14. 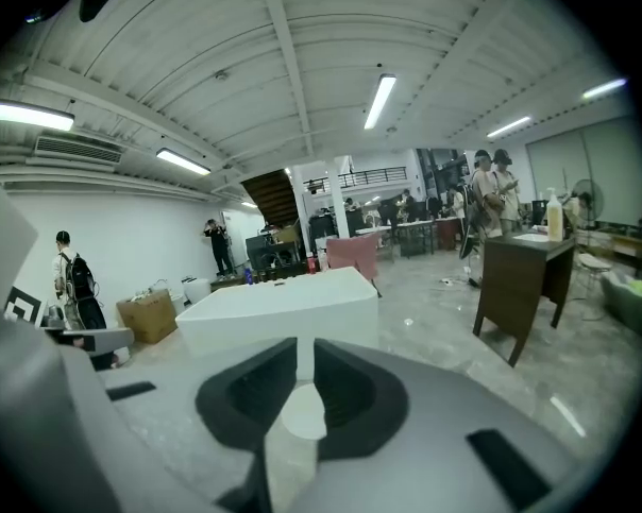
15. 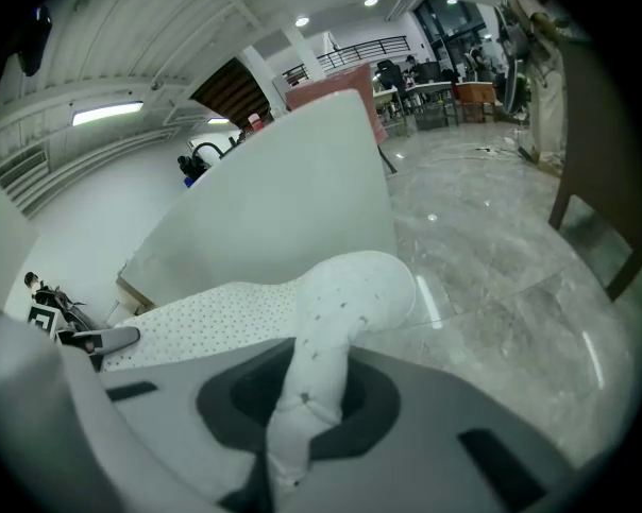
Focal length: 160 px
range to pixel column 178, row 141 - 2.5 meters
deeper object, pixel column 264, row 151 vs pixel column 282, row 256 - Pixel column 282, row 256
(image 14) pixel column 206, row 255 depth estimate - 3.4 meters
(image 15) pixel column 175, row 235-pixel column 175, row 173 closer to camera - Pixel column 175, row 235
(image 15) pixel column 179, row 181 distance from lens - 2.5 meters
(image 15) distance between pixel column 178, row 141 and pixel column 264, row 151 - 4.6 meters
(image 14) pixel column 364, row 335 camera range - 0.9 meters
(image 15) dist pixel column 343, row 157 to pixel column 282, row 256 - 0.3 meters
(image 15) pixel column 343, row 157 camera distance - 0.3 meters
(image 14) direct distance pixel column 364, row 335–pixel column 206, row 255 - 4.0 meters
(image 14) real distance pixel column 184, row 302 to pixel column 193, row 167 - 2.5 meters
